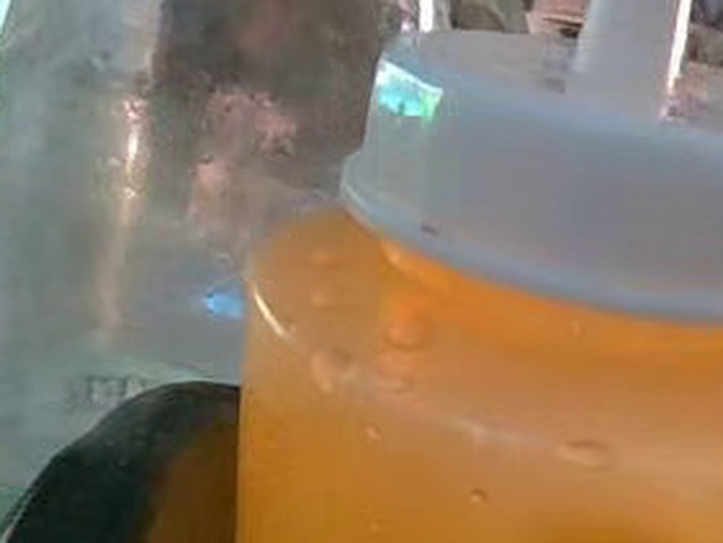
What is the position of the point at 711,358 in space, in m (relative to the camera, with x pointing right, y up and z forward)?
(0.023, -0.006, 0.067)

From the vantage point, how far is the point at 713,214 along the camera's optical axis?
0.063 meters

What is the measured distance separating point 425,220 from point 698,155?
0.018 meters

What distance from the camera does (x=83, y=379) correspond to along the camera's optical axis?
0.126 m

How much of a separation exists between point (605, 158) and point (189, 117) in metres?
0.068

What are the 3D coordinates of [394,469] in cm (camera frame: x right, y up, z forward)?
(0.2, -1.2, 6.5)

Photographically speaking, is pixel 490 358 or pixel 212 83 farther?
pixel 212 83

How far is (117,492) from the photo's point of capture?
0.072 meters

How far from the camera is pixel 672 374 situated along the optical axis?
6.5cm

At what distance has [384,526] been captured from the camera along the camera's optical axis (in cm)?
6.6

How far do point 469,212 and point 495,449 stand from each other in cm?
1.5

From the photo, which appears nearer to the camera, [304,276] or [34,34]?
[304,276]

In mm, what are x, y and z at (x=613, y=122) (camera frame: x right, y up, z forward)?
(15, 9, 62)

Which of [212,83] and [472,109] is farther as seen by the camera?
[212,83]

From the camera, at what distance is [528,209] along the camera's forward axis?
0.064 meters

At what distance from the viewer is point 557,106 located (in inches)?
2.48

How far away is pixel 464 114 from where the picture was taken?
0.213 feet

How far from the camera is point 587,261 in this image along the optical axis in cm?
6.4
